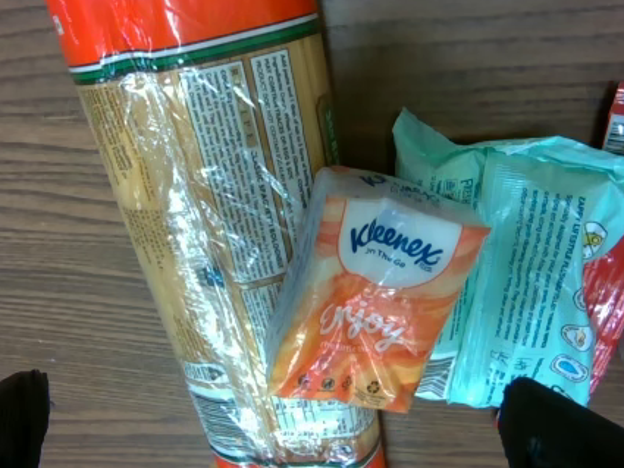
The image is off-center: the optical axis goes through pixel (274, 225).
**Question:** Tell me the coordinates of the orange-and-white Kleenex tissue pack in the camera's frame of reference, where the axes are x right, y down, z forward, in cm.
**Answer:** (3.3, 0.4, 13.5)

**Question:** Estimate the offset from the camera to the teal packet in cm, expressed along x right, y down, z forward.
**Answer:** (8.4, -1.0, 14.0)

